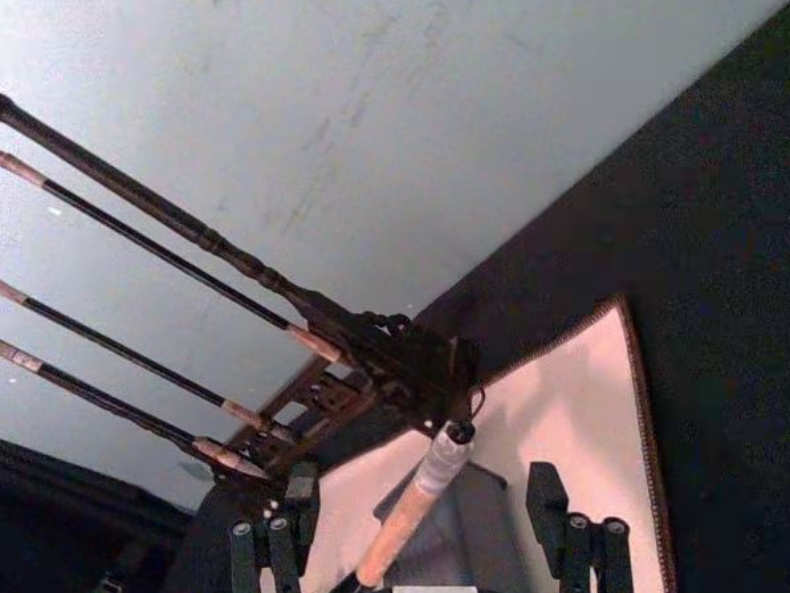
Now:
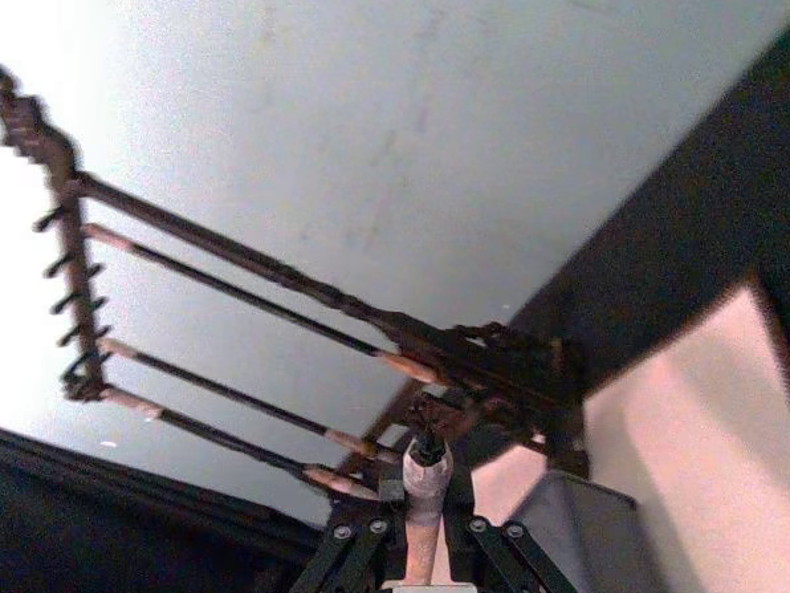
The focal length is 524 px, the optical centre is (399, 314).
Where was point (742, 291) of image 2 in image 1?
[613, 309]
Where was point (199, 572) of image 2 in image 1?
[48, 552]
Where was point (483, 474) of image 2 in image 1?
[373, 453]
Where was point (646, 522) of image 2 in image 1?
[512, 500]
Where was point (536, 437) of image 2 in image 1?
[426, 422]
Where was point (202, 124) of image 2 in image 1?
[131, 73]
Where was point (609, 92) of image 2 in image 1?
[528, 122]
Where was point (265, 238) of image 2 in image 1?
[181, 203]
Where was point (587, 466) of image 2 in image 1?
hidden
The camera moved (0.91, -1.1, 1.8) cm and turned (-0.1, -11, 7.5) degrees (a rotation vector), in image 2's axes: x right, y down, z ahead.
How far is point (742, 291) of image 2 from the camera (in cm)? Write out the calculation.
Same point in image 1: (613, 309)
Lens distortion: small
With the camera's turn undone = (613, 309) rotated by (0.1, 11, -7.5) degrees = (739, 270)
Shift in y = 270 − 291 = -21 px
Pixels from centre = 270 − 314 = -44 px
Depth = (focal length × move down − pixels from centre × move ahead) ÷ shift = (524 × (-1.1) − (-44) × 1.8) ÷ (-21) = (-576.4 − (-79.2)) ÷ (-21) = -497.2 ÷ (-21) = 23.7 cm
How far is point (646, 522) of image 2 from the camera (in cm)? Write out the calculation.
Same point in image 1: (512, 500)
Lens distortion: small
With the camera's turn undone = (512, 500) rotated by (0.1, 11, -7.5) degrees = (649, 487)
Shift in y = 487 − 522 = -35 px
Pixels from centre = 487 − 314 = 173 px
Depth = (focal length × move down − pixels from centre × move ahead) ÷ shift = (524 × (-1.1) − 173 × 1.8) ÷ (-35) = (-576.4 − 311.4) ÷ (-35) = -887.8 ÷ (-35) = 25.4 cm
